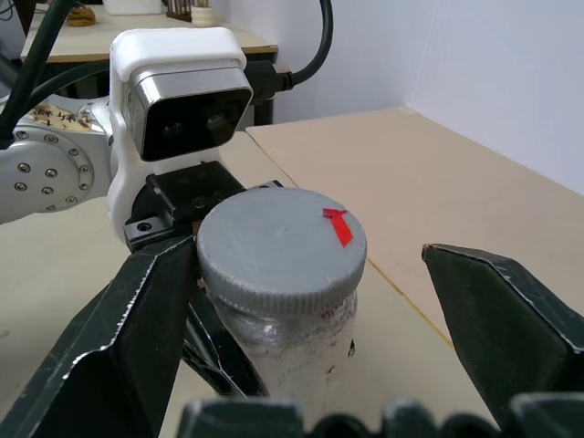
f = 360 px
Which of pixel (285,159) and pixel (282,372) is at the front, depth-wise? Tell me briefly. Answer: That's pixel (282,372).
What distance separates pixel (154,103) from pixel (283,328)? Report lengths in millimeters. A rough figure will do. Tell me briefly. Answer: roughly 79 millimeters
distance pixel (212,37) and pixel (118,316)
Report lengths in millimeters. A rough figure will do. Tell me briefly. Answer: That's roughly 106 millimeters.
At what distance from the camera does pixel (154,103) appear? Report lengths in millimeters. A rough figure will do. Tell me briefly. Answer: Maybe 113 millimeters.
Is the camera more than 40 millimeters away from pixel (283,328)? Reply YES or NO. Answer: YES.
Given 200 millimeters, is pixel (212,37) nearer the camera than that? Reply YES or NO. Answer: YES.
